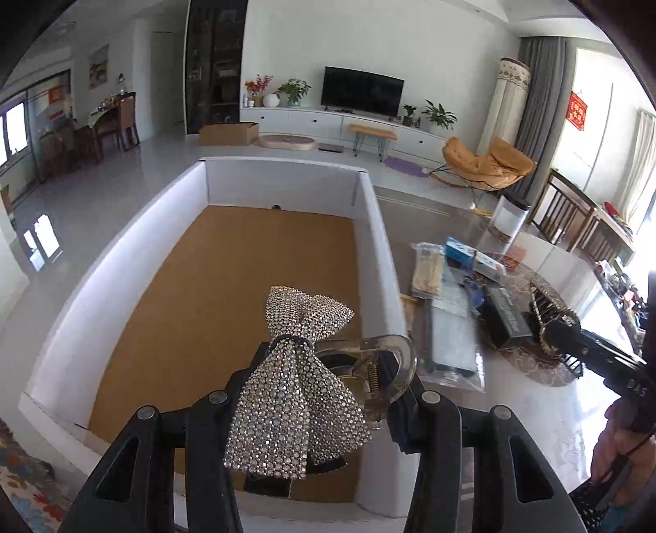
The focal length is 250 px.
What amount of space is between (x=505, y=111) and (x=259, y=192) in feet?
9.984

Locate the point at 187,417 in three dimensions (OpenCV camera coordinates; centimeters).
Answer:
(-4.8, 4.8, 7.2)

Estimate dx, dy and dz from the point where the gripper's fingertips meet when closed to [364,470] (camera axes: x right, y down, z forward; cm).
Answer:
(3.8, 12.9, 4.8)

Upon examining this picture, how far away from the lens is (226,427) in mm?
69

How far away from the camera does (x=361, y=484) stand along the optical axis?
0.561 ft

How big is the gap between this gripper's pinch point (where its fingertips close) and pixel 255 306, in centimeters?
19.6

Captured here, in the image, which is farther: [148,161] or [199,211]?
[148,161]

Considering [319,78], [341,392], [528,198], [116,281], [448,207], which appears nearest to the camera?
[341,392]

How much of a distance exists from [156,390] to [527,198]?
318.6 cm

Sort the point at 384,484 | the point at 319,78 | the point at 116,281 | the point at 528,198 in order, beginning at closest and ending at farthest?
1. the point at 384,484
2. the point at 116,281
3. the point at 528,198
4. the point at 319,78

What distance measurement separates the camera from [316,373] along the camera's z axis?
88 mm

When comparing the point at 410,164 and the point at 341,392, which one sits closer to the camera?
the point at 341,392

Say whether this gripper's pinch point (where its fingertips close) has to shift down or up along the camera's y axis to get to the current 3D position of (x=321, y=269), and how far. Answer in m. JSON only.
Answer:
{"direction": "up", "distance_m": 0.056}

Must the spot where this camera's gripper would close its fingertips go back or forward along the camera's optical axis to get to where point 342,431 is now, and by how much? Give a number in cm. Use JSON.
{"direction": "back", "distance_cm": 5.3}

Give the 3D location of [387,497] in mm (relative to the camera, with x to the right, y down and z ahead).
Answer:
(41, 134, 113)

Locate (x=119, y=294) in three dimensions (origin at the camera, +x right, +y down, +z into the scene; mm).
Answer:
(-236, 12, 226)

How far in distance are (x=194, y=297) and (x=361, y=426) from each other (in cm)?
29.3

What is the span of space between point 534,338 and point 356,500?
38.6 centimetres

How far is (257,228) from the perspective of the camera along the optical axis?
0.420 metres

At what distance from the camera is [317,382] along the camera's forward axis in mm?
86

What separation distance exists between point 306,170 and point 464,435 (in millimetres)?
432

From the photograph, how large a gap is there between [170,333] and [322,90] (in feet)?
9.870

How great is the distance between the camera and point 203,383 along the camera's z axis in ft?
0.752

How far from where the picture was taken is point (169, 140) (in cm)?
274.6

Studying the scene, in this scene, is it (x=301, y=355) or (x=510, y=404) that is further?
(x=510, y=404)

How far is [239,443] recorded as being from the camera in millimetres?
62

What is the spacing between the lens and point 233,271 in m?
0.347
